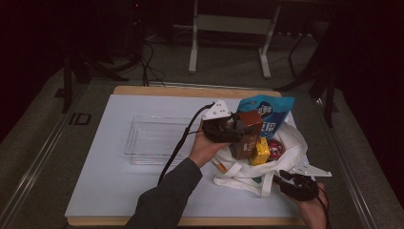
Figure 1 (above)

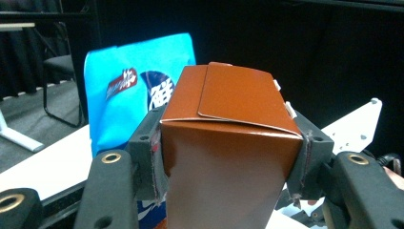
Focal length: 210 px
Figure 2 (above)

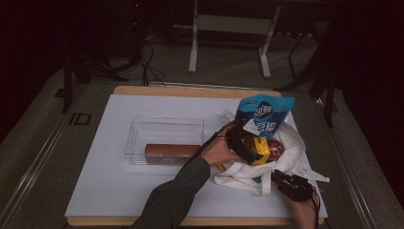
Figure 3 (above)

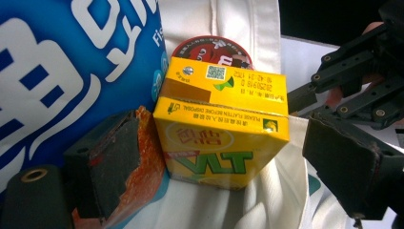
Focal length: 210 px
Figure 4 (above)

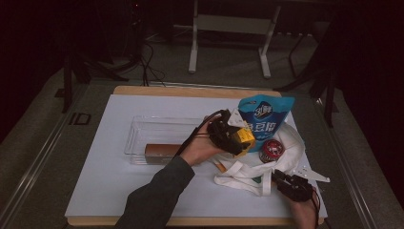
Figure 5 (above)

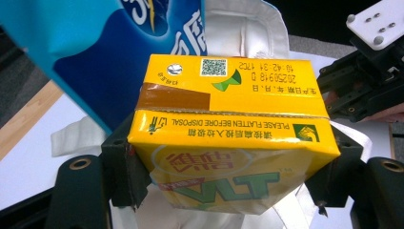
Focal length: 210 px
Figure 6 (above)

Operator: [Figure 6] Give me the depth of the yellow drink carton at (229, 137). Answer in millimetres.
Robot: 69 mm
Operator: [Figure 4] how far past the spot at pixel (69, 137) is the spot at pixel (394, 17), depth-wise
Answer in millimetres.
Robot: 77 mm
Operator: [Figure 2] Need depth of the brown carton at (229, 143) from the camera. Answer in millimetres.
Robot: 78 mm
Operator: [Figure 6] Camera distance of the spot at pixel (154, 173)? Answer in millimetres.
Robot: 87 mm
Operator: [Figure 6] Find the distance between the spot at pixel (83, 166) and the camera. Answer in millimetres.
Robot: 67 mm
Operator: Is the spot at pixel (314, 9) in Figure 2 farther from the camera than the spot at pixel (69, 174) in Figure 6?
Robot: yes
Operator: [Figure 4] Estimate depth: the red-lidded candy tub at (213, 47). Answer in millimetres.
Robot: 167 mm
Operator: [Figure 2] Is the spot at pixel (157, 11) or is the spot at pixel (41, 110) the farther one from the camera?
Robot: the spot at pixel (41, 110)
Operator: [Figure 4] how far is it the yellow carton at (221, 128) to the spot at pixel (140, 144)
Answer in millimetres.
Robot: 38 mm
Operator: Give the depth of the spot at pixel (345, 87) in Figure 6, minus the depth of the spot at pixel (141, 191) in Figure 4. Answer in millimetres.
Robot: 136 mm
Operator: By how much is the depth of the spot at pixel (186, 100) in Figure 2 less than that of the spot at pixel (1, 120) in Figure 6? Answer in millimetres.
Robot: 1063 mm
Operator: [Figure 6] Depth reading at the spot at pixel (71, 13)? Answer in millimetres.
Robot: 88 mm
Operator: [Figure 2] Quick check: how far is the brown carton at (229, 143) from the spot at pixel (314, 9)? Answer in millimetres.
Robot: 1017 mm
